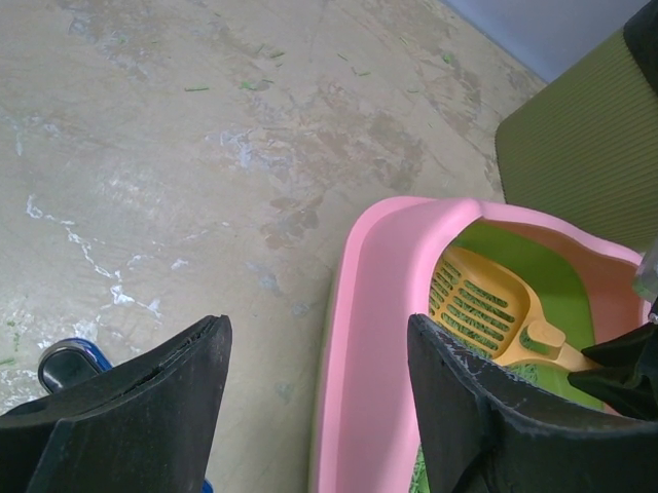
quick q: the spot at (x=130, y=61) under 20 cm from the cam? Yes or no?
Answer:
no
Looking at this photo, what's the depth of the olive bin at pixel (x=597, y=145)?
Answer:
approx. 41.3 cm
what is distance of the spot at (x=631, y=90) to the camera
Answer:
approx. 37.9 cm
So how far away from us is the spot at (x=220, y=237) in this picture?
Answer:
approx. 37.2 cm
